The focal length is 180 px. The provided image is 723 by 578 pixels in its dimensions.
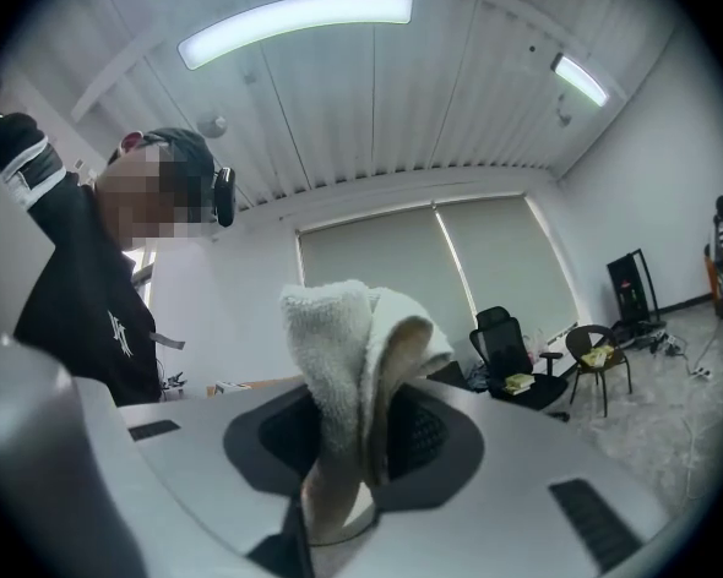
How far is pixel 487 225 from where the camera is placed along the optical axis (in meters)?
2.194

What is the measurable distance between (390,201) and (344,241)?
0.752 meters

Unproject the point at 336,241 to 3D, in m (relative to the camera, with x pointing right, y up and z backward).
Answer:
(-0.299, 0.565, -2.158)

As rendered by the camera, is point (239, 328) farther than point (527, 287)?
No

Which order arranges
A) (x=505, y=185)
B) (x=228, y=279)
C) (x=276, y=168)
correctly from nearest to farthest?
(x=276, y=168), (x=228, y=279), (x=505, y=185)

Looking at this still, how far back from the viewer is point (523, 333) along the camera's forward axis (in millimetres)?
1834

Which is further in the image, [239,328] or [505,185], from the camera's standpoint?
[505,185]

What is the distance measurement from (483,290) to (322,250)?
1.969 metres

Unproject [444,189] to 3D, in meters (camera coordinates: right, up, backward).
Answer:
(1.076, 1.277, -2.101)

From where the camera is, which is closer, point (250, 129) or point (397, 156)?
point (250, 129)

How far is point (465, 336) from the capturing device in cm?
187.4

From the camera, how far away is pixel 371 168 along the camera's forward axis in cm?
190.4

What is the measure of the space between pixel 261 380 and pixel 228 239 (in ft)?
5.694

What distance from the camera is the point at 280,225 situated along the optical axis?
6.647ft

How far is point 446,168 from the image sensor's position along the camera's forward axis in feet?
6.801

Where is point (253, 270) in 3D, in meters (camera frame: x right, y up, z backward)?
(-1.214, 0.206, -1.884)

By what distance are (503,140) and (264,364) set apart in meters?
3.822

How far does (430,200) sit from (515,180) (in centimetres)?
157.8

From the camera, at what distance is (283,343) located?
1.679m

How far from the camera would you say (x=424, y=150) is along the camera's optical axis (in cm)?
174.3

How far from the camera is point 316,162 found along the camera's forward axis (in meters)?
1.657

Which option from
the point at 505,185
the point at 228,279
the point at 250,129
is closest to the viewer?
the point at 250,129

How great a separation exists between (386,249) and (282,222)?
1293 millimetres
